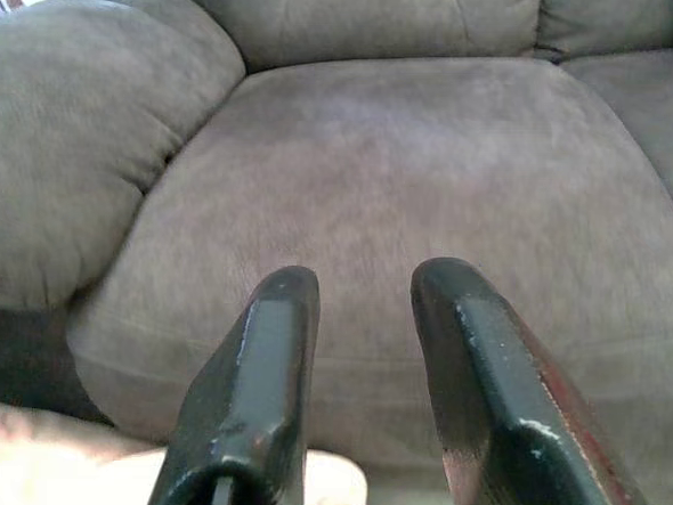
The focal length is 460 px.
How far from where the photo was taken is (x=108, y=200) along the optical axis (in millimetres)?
374

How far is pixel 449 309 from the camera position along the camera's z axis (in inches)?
2.97

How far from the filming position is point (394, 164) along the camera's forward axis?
410 mm

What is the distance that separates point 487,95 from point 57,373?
0.519 meters

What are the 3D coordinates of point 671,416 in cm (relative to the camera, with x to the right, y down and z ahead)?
(24.6, 12.1, 34.1)

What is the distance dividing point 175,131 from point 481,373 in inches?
19.25

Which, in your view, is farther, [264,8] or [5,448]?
[264,8]

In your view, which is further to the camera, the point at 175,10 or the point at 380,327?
the point at 175,10

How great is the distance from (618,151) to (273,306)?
1.514 feet

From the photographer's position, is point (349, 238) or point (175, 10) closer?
point (349, 238)

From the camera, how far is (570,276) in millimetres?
340

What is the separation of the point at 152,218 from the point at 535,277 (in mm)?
319

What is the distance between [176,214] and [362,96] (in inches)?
10.18

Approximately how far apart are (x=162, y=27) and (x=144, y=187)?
26.3 centimetres

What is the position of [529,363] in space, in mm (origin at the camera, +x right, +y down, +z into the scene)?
(26, 15, 63)

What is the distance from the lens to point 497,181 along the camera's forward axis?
0.388m

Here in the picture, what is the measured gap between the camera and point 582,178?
39.3 cm

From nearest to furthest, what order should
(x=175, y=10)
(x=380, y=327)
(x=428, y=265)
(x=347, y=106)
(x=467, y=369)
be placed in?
(x=467, y=369) < (x=428, y=265) < (x=380, y=327) < (x=347, y=106) < (x=175, y=10)

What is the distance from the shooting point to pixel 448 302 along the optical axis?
7.7 cm

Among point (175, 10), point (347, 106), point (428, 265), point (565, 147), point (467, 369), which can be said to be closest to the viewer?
point (467, 369)

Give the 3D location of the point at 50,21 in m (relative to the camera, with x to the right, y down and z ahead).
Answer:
(-0.294, -0.238, 0.461)

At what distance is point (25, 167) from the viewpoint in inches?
12.89

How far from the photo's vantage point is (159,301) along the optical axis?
1.174 ft
